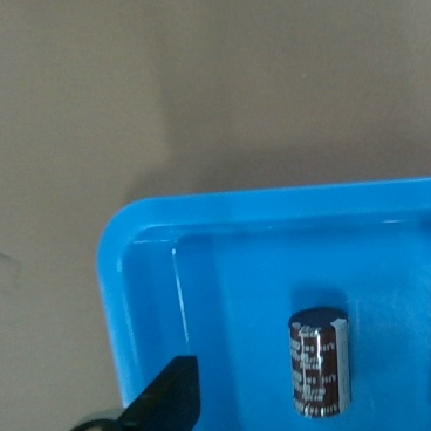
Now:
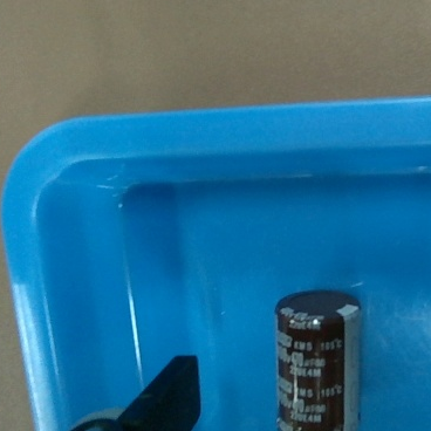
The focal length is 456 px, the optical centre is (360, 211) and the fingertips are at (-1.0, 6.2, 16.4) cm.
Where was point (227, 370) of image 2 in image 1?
[255, 365]
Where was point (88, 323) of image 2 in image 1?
[155, 333]
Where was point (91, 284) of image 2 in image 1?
[157, 306]
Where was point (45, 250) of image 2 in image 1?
[126, 286]
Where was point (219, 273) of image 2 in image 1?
[247, 296]
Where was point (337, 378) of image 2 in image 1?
[332, 370]
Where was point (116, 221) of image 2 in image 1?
[172, 263]
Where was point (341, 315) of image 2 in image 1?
[333, 326]
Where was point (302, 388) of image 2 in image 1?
[309, 377]
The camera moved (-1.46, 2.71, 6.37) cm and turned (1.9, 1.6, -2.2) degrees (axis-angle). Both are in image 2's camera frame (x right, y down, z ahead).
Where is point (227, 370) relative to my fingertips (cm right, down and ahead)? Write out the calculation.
Same point in image 1: (255, 365)
Lens distortion: small
Corrected for the turn = (255, 365) rotated by (-1.9, -1.6, 2.2) degrees = (234, 379)
Parallax in y = 379 - 370 = 9 px, too small to triangulate
Estimated depth: about 18.3 cm
Right of the camera = (x - centre x) * depth / focal length = (227 - 360) * 18.3 / 456 = -5.3 cm
Down from the camera = (y - centre y) * depth / focal length = (370 - 211) * 18.3 / 456 = 6.4 cm
From the fingertips = (right, down, depth) - fingertips = (-5.3, 6.4, 18.3) - (-1.0, 6.2, 16.4) = (-4.3, 0.2, 1.9) cm
Between the fingers? no
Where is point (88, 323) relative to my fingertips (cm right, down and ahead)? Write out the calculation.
Same point in image 1: (155, 333)
Lens distortion: small
Corrected for the turn = (155, 333) rotated by (-1.9, -1.6, 2.2) degrees = (133, 343)
Parallax in x = 133 - 88 = 45 px
Pixels from centre = 133 - 360 = -227 px
Depth = (focal length * move right - pixels from centre * move ahead) / parallax = (456 * (-1.46) - (-227) * 6.37) / 45 = (-665.76 - (-1445.99)) / 45 = 780.23 / 45 = 17.3 cm
Right of the camera: about -10.4 cm
Down from the camera: about 4.4 cm
From the fingertips = (right, down, depth) - fingertips = (-10.4, 4.4, 17.3) - (-1.0, 6.2, 16.4) = (-9.4, -1.8, 0.9) cm
Between the fingers? no
